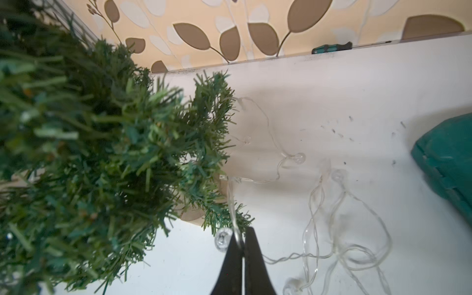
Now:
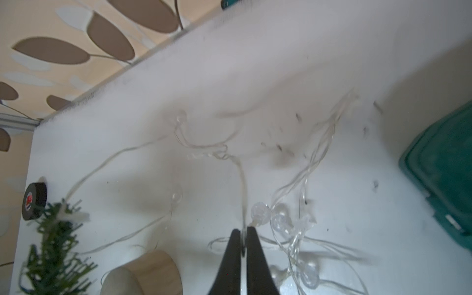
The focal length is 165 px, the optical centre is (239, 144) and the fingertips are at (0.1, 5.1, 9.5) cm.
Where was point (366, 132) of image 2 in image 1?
[393, 135]
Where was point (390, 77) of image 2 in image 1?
[413, 112]
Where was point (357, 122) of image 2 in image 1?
[388, 129]
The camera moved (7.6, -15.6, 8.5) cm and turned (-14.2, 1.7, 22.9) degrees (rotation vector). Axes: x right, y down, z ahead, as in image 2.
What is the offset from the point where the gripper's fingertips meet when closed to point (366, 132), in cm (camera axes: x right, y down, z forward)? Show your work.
Match in image 1: (393, 135)
Lens distortion: small
Corrected for the turn = (393, 135) rotated by (14.2, -1.7, -22.9) degrees = (373, 31)
Shift in y = 31 − 132 = -101 px
Pixels from centre = 31 − 144 = -113 px
Depth = (focal length × move down − pixels from centre × move ahead) ÷ shift = (165 × (-15.6) − (-113) × 8.5) ÷ (-101) = (-2574 − (-960.5)) ÷ (-101) = -1613.5 ÷ (-101) = 16.0 cm
Right of the camera = (x − centre x) × depth ÷ focal length = (366 − 239) × 16.0 ÷ 165 = 12.3 cm
Down from the camera = (y − centre y) × depth ÷ focal length = (132 − 144) × 16.0 ÷ 165 = -1.2 cm
From the fingertips = (right, down, depth) − fingertips = (12.3, -1.2, 16.0) − (0.1, 5.1, 9.5) = (12.2, -6.3, 6.5) cm
If I closed now, would that point be between the fingertips? no
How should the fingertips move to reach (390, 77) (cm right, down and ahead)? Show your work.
Match in image 1: (413, 112)
Lens distortion: small
Corrected for the turn = (413, 112) rotated by (14.2, -1.7, -22.9) degrees = (389, -5)
Shift in y = -5 − 77 = -82 px
Pixels from centre = -5 − 144 = -149 px
Depth = (focal length × move down − pixels from centre × move ahead) ÷ shift = (165 × (-15.6) − (-149) × 8.5) ÷ (-82) = (-2574 − (-1266.5)) ÷ (-82) = -1307.5 ÷ (-82) = 15.9 cm
Right of the camera ≈ 14.6 cm
Down from the camera ≈ -6.0 cm
From the fingertips = (right, down, depth) − fingertips = (14.6, -6.0, 15.9) − (0.1, 5.1, 9.5) = (14.5, -11.1, 6.4) cm
If I closed now, would that point be between the fingertips? no
